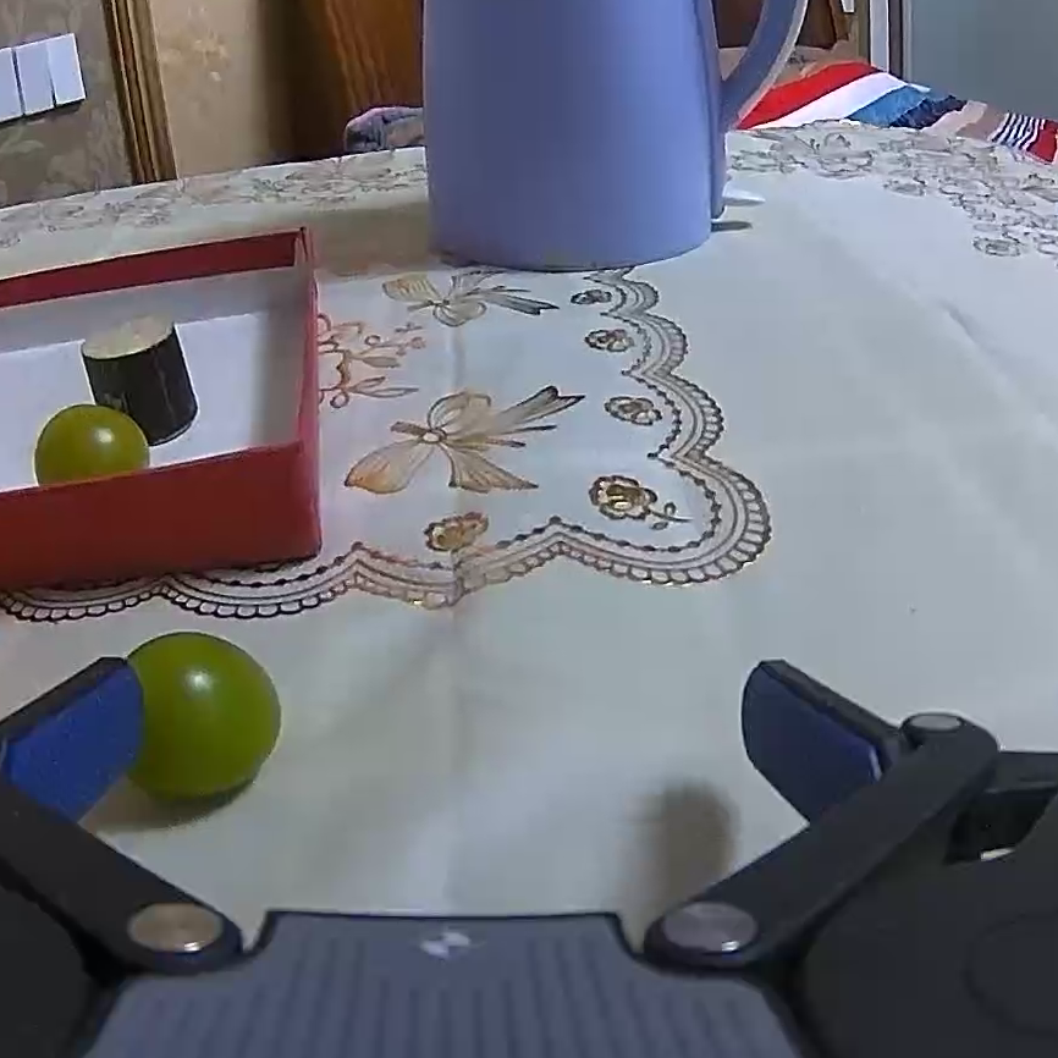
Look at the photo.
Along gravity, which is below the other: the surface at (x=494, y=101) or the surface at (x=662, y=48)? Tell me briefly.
The surface at (x=494, y=101) is lower.
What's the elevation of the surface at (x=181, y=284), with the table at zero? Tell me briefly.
Its height is 0.020 meters.
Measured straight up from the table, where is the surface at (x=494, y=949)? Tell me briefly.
It's 0.082 meters up.
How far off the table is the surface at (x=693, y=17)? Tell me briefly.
It's 0.112 meters up.
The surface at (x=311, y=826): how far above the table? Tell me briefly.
It's 0.000 meters up.
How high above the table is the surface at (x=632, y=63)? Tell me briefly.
It's 0.092 meters up.
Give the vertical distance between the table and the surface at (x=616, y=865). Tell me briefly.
It's 0.000 meters up.
